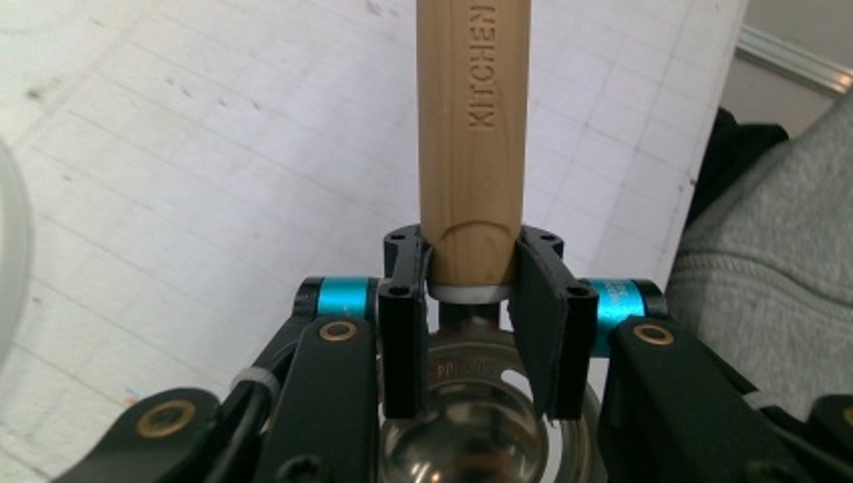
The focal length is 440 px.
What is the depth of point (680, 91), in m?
0.200
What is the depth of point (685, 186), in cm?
18.3
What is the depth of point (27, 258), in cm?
15.5
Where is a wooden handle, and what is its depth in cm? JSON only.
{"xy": [471, 31], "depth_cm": 8.7}
